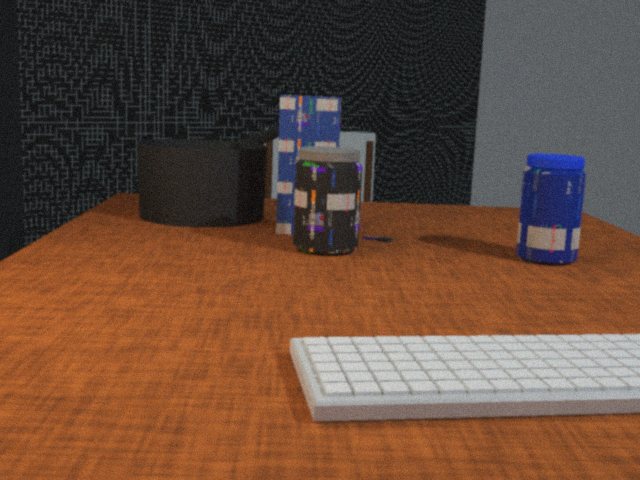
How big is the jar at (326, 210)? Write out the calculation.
Real size ≈ 13.5 cm
Endpoints: (324, 255), (330, 147)
Size in the image = sqrt((330 - 324)^2 + (255 - 147)^2) = 108 px
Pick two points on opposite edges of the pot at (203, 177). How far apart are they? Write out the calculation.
Real size ≈ 19.1 cm
Endpoints: (138, 182), (265, 174)
Size in the image = sqrt((265 - 138)^2 + (182 - 174)^2) = 127 px
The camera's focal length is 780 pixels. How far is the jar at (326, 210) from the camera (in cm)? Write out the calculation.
Distance = focal length * real size / size in the image = 780 * 13.5 / 108 = 97.5 cm
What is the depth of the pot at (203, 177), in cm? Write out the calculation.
Distance = focal length * real size / size in the image = 780 * 19.1 / 127 = 117.3 cm
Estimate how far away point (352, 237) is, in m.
0.98
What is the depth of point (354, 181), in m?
0.97
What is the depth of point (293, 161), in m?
1.09
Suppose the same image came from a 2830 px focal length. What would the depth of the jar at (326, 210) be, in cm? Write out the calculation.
Distance = focal length * real size / size in the image = 2830 * 13.5 / 108 = 353.8 cm
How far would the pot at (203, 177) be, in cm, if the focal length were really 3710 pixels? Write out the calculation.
Distance = focal length * real size / size in the image = 3710 * 19.1 / 127 = 558.0 cm
